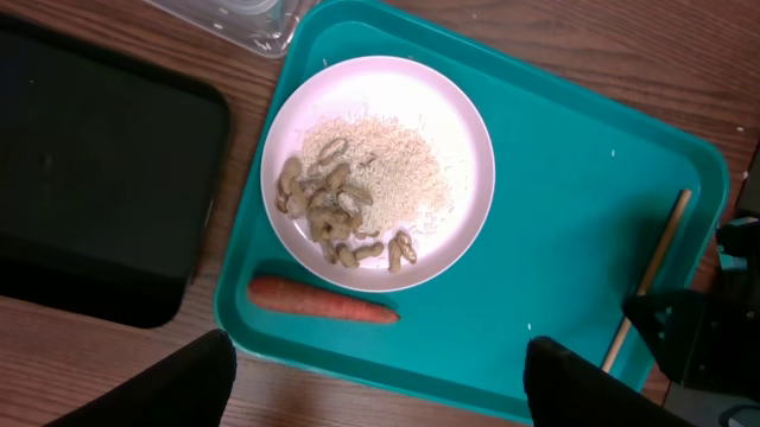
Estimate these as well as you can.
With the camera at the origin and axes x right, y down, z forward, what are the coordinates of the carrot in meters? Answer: (-0.081, 0.063, 0.305)
